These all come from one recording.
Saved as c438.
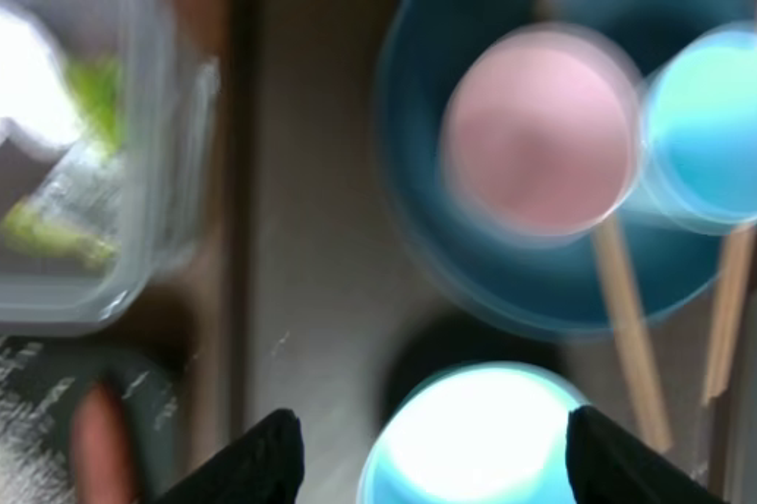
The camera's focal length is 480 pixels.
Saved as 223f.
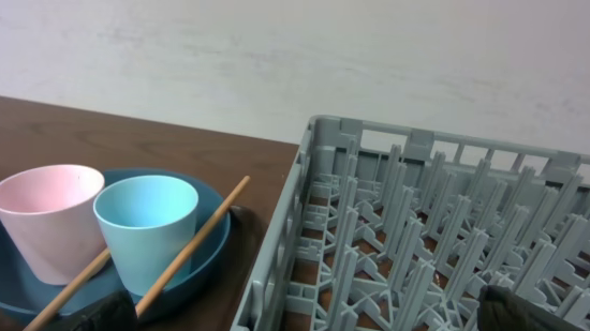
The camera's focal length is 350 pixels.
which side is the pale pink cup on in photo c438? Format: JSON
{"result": "right"}
